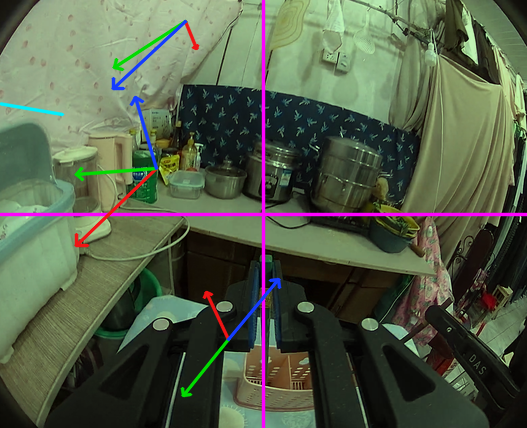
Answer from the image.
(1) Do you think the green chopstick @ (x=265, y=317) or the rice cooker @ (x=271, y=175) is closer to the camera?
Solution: green chopstick
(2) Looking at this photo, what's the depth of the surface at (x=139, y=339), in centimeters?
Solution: 4.8
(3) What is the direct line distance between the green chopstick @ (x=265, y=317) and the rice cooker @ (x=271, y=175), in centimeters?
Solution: 79.0
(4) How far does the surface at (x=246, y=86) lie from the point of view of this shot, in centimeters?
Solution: 104.8
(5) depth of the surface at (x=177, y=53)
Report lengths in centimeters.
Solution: 70.9
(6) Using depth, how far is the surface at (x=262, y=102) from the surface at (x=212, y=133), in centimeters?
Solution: 33.7
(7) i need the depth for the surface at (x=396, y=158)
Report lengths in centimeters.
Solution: 97.1
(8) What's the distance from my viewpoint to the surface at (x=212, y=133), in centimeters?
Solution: 111.1
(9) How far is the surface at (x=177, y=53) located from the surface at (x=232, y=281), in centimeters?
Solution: 111.9
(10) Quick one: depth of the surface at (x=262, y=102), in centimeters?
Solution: 98.9
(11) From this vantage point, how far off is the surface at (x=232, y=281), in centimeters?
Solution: 87.3
